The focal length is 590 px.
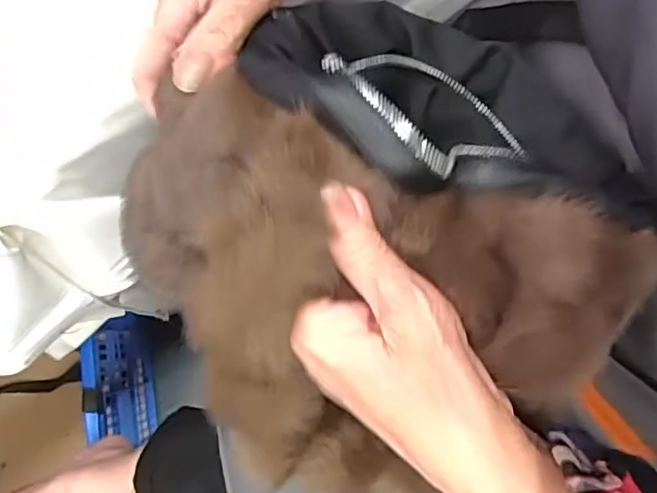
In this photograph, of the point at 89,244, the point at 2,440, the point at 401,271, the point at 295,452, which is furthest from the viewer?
the point at 2,440

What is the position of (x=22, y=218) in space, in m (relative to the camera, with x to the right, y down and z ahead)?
(-0.192, -0.018, 0.355)

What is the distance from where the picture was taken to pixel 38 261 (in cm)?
38.8

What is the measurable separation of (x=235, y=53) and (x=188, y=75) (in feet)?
0.078

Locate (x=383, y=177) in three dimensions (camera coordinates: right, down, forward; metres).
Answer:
(0.021, -0.027, 0.230)

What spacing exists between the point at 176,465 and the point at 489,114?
0.441m

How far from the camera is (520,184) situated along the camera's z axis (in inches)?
9.74

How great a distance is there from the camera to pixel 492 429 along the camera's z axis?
0.200m

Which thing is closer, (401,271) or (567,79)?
(401,271)

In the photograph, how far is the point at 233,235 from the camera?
0.218 metres

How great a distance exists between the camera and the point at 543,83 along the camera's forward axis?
0.291 m

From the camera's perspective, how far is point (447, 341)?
201mm

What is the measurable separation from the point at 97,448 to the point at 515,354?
660 millimetres

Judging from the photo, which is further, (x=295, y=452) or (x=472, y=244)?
(x=295, y=452)

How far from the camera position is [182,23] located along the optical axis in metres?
0.251

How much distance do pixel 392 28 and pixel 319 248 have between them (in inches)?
5.04

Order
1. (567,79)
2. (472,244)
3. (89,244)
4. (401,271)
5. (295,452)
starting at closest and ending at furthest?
(401,271) → (472,244) → (295,452) → (567,79) → (89,244)

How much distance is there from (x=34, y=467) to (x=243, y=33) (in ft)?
3.535

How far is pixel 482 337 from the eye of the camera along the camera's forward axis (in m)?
0.224

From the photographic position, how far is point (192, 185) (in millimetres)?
234

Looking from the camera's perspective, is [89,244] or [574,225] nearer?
[574,225]

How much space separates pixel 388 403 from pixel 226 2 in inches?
6.56

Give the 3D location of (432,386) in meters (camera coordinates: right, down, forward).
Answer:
(0.034, 0.046, 0.199)
